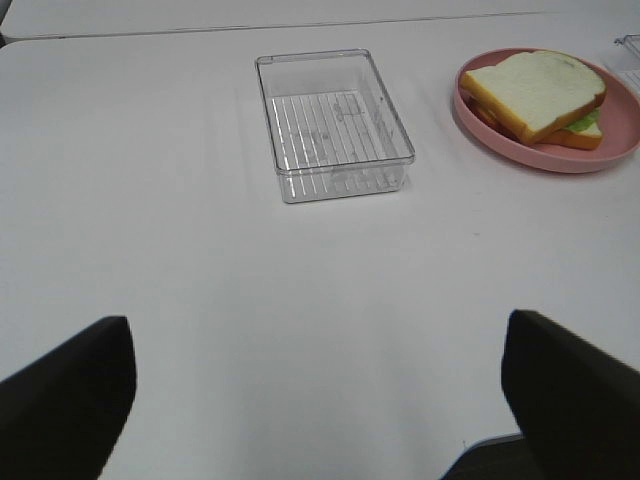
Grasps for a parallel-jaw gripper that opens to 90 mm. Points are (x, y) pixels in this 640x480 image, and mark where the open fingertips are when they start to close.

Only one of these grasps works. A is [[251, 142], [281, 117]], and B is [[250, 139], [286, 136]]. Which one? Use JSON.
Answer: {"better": "B", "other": "off_balance"}

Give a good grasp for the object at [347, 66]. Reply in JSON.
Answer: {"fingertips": [[358, 109], [405, 120]]}

